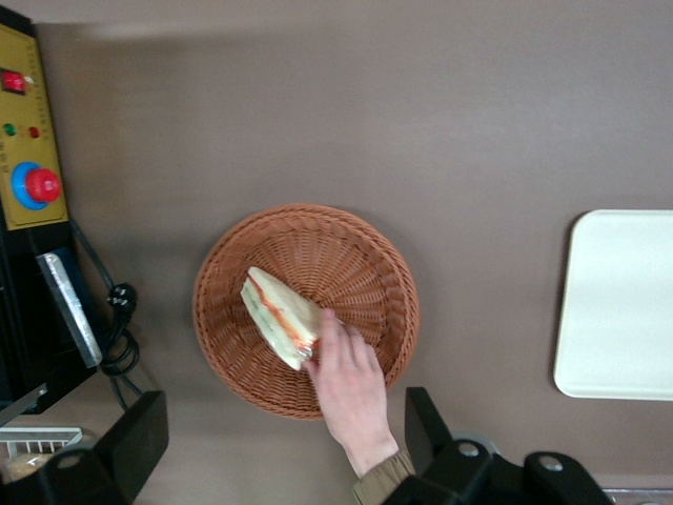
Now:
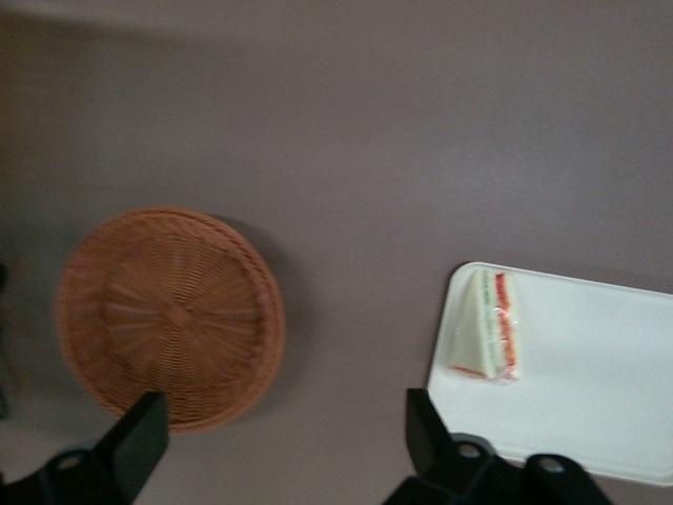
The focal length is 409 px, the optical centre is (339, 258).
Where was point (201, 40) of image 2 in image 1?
[289, 32]
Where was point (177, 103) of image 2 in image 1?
[274, 100]
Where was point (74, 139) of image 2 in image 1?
[178, 154]
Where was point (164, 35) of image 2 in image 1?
[251, 33]
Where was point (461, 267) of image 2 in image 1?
[581, 218]
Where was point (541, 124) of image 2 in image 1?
[652, 56]
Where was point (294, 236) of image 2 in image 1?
[408, 213]
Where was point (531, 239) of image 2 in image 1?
[649, 178]
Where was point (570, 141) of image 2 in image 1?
out of view
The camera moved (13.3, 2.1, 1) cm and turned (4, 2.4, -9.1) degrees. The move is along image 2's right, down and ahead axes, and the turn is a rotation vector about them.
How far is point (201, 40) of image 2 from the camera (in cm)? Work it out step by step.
In image 1: (289, 32)
Lens distortion: small
Corrected for the turn = (289, 32) rotated by (-4, -2.4, 9.1) degrees = (307, 61)
Parallax in x = 307 − 201 = 106 px
Pixels from centre = 307 − 339 = -32 px
Depth = (focal length × move right − pixels from centre × move ahead) ÷ parallax = (409 × 13.3 − (-32) × 1) ÷ 106 = (5439.7 − (-32)) ÷ 106 = 5471.7 ÷ 106 = 51.6 cm
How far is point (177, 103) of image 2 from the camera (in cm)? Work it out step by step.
In image 1: (274, 100)
Lens distortion: small
Corrected for the turn = (274, 100) rotated by (-4, -2.4, 9.1) degrees = (281, 122)
Parallax in x = 281 − 177 = 104 px
Pixels from centre = 281 − 339 = -58 px
Depth = (focal length × move right − pixels from centre × move ahead) ÷ parallax = (409 × 13.3 − (-58) × 1) ÷ 104 = (5439.7 − (-58)) ÷ 104 = 5497.7 ÷ 104 = 52.9 cm
